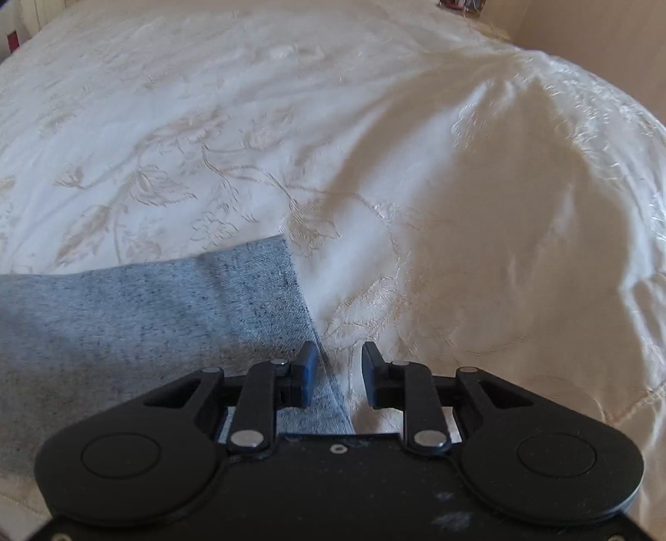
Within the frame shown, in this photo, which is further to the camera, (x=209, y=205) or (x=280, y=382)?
(x=209, y=205)

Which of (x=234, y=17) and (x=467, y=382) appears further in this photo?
(x=234, y=17)

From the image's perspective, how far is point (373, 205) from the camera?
0.188m

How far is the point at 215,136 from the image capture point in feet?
0.746

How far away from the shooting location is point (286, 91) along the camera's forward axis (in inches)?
10.17

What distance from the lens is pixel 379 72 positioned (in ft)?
0.881

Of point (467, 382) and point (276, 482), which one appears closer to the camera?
point (276, 482)

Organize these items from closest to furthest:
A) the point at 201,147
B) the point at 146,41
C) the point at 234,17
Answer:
the point at 201,147, the point at 146,41, the point at 234,17

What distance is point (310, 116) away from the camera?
0.774 ft

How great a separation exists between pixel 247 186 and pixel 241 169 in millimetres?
18

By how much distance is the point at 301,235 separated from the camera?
0.602 feet

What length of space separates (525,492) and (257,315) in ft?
0.484

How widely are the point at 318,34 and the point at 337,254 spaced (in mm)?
369

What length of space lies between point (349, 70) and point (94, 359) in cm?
33.0

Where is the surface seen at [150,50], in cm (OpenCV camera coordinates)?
(-28.8, -34.3, 33.3)

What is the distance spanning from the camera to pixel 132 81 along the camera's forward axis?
276mm

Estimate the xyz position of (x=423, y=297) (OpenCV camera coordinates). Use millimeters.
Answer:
(49, 14, 163)

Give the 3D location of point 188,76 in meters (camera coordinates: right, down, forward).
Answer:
(-0.168, -0.222, 0.280)

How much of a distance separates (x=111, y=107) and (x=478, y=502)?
0.409m

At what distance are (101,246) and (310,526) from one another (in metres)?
0.215

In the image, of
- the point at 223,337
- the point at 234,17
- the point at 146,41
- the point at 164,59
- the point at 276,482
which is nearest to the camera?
the point at 276,482

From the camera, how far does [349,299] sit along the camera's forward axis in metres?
0.165

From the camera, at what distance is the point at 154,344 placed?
0.491 ft
